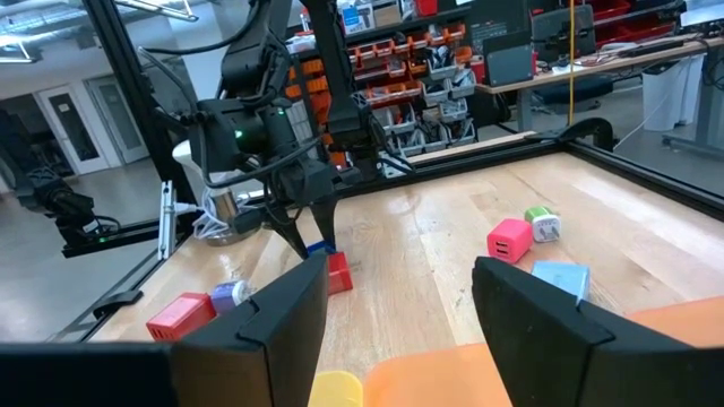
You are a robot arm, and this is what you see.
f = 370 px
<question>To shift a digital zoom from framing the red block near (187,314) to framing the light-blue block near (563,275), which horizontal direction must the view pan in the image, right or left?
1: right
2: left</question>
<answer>1</answer>
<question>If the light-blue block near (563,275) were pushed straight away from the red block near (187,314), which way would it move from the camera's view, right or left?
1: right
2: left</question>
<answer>1</answer>
